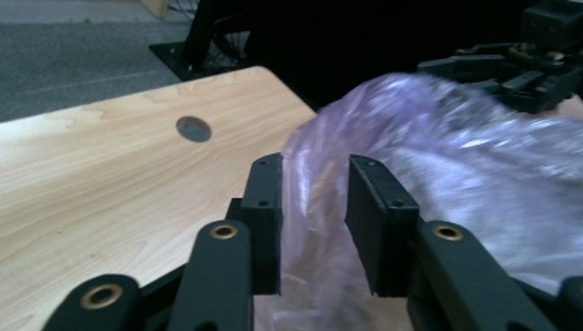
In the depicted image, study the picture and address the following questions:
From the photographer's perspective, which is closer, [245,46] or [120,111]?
[120,111]

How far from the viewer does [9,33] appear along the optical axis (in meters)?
1.242

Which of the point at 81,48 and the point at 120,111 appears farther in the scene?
the point at 81,48

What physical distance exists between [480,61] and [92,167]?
0.403m

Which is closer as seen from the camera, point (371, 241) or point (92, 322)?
point (92, 322)

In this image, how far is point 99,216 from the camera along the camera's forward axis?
30.4 cm

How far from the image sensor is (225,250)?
65mm

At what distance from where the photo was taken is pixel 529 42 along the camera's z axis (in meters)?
0.297

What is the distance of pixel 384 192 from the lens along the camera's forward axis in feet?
0.264

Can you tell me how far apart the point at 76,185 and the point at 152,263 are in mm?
111

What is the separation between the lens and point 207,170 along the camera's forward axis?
403 mm

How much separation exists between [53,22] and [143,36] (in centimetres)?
38.2

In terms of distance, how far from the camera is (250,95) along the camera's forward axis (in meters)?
0.553

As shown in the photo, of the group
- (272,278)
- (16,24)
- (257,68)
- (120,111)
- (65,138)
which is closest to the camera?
(272,278)

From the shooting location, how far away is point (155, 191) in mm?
350

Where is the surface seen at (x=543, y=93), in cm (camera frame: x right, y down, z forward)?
(20.0, -5.7, 25.4)

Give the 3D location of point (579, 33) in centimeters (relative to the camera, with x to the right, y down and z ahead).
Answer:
(24.1, -11.1, 26.9)

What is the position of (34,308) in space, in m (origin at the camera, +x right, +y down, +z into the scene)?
(-0.194, 0.108, 0.239)

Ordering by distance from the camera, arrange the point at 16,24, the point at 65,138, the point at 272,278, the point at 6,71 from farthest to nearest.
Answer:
the point at 16,24 > the point at 6,71 > the point at 65,138 > the point at 272,278

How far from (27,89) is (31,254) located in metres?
1.175

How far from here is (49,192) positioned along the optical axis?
29.6 cm

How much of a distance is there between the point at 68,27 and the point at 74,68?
0.297m

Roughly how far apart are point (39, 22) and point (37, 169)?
4.843 ft
